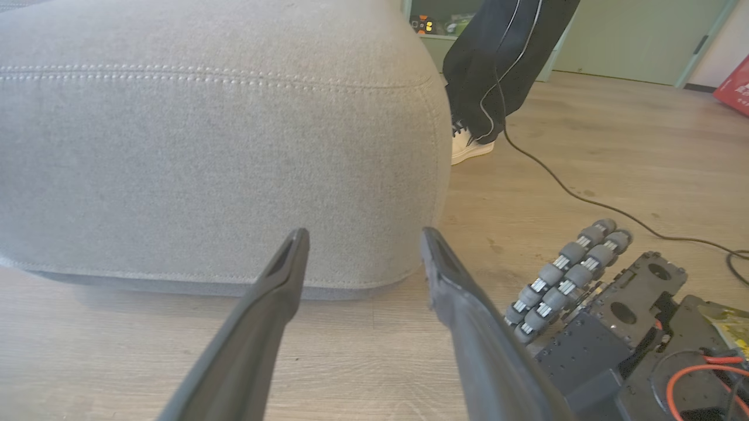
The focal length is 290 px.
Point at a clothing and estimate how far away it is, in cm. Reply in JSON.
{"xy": [492, 44], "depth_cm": 64.6}
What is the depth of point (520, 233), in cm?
62.6
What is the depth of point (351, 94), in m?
0.225
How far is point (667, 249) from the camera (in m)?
0.622
